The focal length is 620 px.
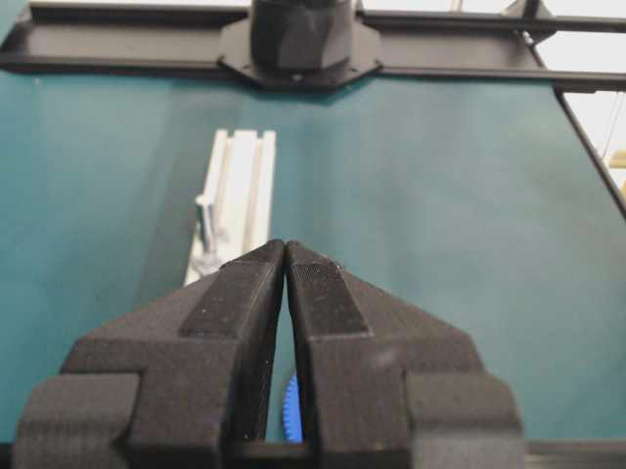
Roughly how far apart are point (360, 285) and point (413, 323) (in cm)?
2.3

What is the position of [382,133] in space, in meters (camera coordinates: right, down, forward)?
(0.091, -0.108, 0.695)

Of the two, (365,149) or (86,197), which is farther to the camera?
(365,149)

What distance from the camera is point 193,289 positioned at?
0.392 feet

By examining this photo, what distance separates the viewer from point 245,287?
122mm

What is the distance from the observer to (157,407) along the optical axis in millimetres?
87

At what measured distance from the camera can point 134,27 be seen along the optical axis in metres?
0.923

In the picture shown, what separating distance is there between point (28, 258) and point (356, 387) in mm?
481

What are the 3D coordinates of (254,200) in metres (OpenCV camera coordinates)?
(-0.042, -0.027, 0.569)

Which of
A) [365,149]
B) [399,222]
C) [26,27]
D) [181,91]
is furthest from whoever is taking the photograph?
[26,27]

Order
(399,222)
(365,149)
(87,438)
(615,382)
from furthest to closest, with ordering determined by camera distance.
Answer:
(365,149)
(399,222)
(615,382)
(87,438)

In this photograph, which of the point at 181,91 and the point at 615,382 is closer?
the point at 615,382

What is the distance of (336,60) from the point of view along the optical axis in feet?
2.625

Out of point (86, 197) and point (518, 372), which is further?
point (86, 197)

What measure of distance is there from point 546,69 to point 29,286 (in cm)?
69.3

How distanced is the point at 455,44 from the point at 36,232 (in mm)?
652

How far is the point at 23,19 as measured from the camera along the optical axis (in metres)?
0.941

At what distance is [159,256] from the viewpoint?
0.516m

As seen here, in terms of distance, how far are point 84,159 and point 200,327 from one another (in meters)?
0.577

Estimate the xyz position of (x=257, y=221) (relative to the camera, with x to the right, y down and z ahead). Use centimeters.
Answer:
(-3.8, -0.8, 54.3)

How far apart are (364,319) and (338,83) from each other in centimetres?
69.6

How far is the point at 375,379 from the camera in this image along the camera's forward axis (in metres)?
0.089

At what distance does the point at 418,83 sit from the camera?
80.7 cm
